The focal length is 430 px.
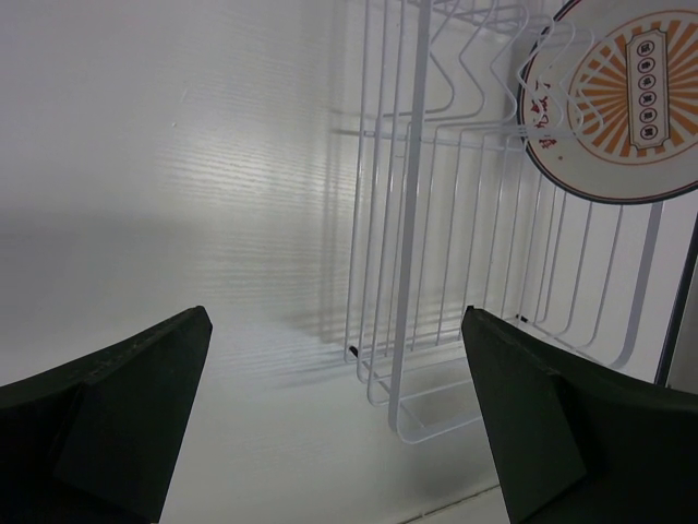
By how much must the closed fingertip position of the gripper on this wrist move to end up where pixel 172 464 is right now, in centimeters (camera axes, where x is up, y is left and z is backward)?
(-3.6, 4.2, 3.4)

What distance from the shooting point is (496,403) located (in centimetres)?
11.4

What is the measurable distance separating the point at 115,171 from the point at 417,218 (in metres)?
0.255

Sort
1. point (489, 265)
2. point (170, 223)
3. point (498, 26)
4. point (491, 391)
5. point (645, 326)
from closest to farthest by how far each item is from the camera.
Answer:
point (491, 391)
point (170, 223)
point (498, 26)
point (489, 265)
point (645, 326)

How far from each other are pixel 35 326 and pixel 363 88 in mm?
286

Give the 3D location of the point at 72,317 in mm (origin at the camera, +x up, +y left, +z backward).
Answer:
(-35, 180, -272)

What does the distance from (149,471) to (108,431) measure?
24mm

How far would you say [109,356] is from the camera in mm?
96

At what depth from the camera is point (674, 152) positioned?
354mm

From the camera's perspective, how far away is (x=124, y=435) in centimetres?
9.2

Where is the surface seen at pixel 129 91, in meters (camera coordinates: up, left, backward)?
(0.106, 0.138, -0.261)

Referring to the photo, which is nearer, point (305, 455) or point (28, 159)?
point (28, 159)

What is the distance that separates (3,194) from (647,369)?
0.893 metres

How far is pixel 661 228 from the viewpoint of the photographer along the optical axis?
0.652 metres

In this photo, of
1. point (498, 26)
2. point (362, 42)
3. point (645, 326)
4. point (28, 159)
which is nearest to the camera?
point (28, 159)

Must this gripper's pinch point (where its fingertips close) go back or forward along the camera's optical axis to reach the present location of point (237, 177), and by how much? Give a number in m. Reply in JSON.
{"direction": "forward", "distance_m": 0.157}

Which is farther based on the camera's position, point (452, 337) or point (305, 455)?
point (452, 337)

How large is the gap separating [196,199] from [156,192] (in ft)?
0.086

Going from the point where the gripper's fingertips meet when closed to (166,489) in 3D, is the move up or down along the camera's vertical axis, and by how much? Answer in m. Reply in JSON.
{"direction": "down", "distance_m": 0.043}

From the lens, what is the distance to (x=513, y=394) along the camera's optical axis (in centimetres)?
10.3

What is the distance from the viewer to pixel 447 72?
0.384 m

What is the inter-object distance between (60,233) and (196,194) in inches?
3.33

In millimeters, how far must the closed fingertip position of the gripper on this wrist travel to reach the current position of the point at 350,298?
232

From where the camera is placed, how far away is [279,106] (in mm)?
312

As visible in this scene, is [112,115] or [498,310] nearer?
[112,115]

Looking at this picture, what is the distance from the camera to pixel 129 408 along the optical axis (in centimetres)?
9.4

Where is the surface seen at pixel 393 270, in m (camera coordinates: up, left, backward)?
(-0.007, -0.037, -0.399)
